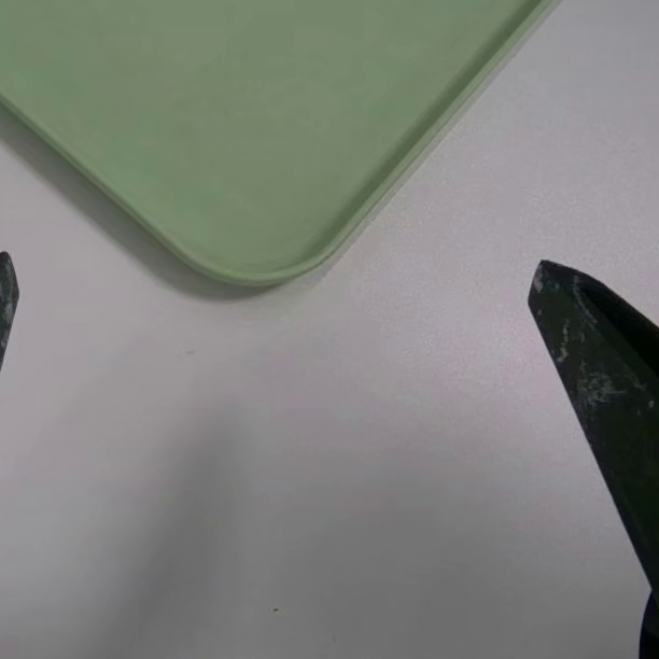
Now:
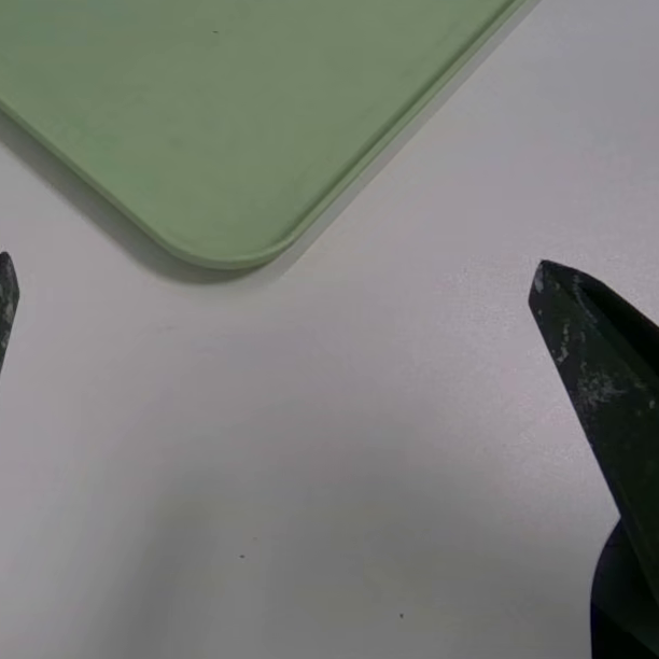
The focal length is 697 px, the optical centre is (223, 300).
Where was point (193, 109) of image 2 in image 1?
[210, 94]
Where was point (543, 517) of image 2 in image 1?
[588, 554]
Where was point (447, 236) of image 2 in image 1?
[491, 242]
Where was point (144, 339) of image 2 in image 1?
[162, 365]
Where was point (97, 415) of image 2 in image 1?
[112, 452]
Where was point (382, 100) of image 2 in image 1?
[421, 83]
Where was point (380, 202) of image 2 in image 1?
[418, 204]
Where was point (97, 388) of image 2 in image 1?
[111, 421]
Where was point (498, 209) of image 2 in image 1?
[545, 210]
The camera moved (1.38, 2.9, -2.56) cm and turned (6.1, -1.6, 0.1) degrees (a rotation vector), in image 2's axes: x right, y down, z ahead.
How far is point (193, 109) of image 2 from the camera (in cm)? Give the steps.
Match in image 1: (210, 94)
Lens distortion: small
Without the rotation = (210, 94) rotated by (-6.1, 1.6, -0.1) degrees = (229, 173)
Shift in y = 173 - 109 = 64 px
Pixels from centre = 173 - 300 = -127 px
Depth = (focal length * move down - pixels from centre * move ahead) / shift = (697 * 2.9 - (-127) * (-2.56)) / 64 = (2021.3 - 325.12) / 64 = 1696.18 / 64 = 26.5 cm
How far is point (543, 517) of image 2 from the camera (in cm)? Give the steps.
Match in image 1: (588, 554)
Lens distortion: small
Without the rotation = (588, 554) rotated by (-6.1, 1.6, -0.1) degrees = (632, 646)
Shift in y = 646 - 517 = 129 px
Pixels from centre = 646 - 300 = 346 px
Depth = (focal length * move down - pixels from centre * move ahead) / shift = (697 * 2.9 - 346 * (-2.56)) / 129 = (2021.3 - (-885.76)) / 129 = 2907.06 / 129 = 22.5 cm
